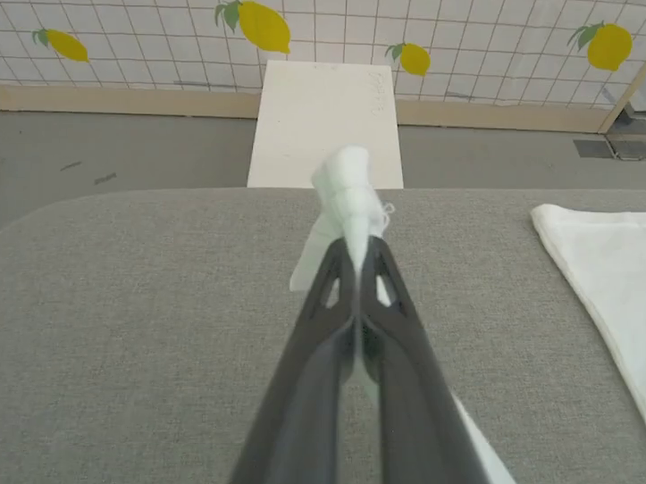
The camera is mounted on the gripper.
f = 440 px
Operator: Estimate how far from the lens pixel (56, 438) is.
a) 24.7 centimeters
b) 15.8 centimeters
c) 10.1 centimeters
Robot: a)
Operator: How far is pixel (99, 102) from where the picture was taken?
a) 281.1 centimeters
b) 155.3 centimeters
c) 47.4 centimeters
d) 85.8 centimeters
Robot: d)
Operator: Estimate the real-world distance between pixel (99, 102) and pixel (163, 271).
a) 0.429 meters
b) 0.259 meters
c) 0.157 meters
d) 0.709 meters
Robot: d)
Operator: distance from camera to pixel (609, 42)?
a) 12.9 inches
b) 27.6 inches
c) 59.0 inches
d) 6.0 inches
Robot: b)
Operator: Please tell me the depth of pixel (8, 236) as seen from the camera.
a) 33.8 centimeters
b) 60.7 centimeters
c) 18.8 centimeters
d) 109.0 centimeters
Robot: a)
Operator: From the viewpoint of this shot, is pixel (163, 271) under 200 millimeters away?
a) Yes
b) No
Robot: b)
